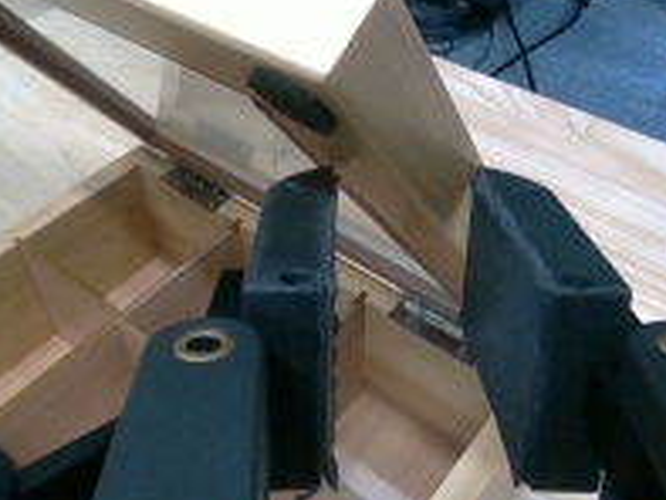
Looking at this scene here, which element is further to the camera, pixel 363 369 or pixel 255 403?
pixel 363 369

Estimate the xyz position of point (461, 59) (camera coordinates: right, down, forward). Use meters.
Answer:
(0.295, -0.439, 1.661)

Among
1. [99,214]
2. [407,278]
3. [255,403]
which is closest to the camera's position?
[255,403]

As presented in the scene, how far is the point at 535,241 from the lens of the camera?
81mm

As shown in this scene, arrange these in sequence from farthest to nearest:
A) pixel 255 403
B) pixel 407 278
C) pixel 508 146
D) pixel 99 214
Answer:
1. pixel 508 146
2. pixel 99 214
3. pixel 407 278
4. pixel 255 403

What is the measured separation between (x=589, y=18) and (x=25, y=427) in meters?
1.795

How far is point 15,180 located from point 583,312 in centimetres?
45.6

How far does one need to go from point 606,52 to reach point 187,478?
5.898ft

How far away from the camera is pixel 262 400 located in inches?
2.43

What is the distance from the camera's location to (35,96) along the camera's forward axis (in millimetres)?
529

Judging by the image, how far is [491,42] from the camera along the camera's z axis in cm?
170.9

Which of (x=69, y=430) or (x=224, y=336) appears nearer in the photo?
(x=224, y=336)

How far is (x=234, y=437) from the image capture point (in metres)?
0.056

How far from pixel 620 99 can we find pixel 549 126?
3.835ft

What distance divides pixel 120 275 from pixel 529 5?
5.567ft

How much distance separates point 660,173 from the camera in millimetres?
455

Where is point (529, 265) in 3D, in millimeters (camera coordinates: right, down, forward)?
(20, 1, 77)

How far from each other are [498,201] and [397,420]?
255mm

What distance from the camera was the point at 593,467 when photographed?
0.257ft

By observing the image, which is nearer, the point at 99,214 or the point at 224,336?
the point at 224,336

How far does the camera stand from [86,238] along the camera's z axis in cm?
35.4

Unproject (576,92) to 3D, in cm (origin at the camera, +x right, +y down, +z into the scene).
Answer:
(52.5, -34.0, 156.3)

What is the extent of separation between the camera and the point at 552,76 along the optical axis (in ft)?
5.272
